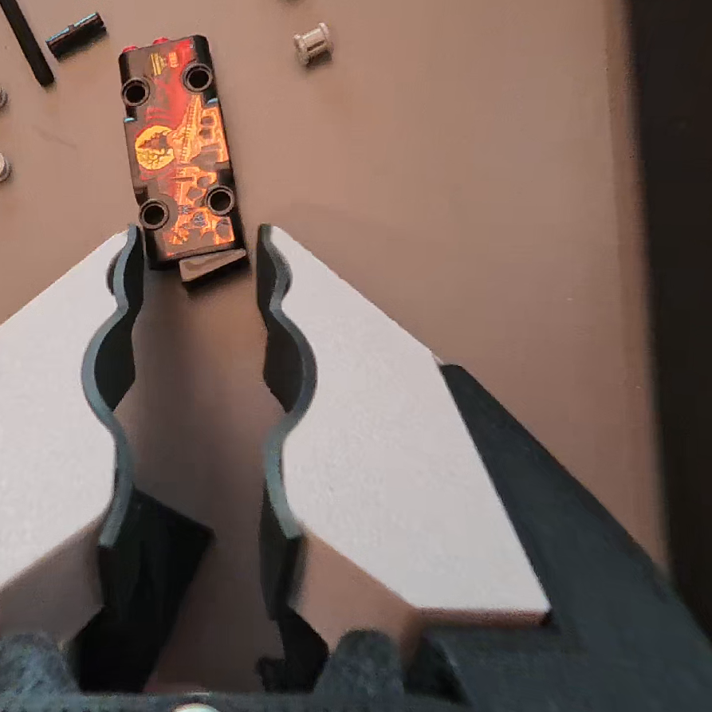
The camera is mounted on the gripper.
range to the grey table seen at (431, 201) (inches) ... 6.1
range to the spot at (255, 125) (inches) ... 6.1
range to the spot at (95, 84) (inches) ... 6.0
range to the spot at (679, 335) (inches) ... 5.9
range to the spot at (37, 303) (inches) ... 3.8
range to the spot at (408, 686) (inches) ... 2.8
